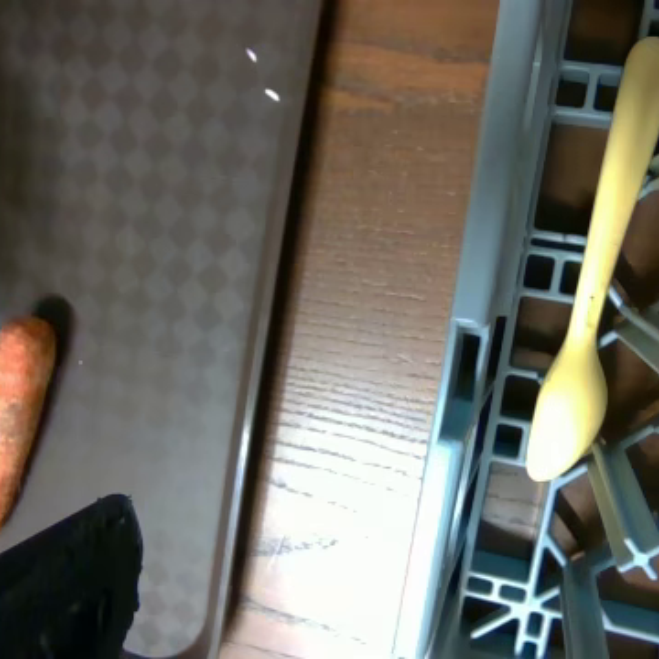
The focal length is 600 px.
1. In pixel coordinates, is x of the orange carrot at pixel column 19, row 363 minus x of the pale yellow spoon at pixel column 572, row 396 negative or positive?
Negative
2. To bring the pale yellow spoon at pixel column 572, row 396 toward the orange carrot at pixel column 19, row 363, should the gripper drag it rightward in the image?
No
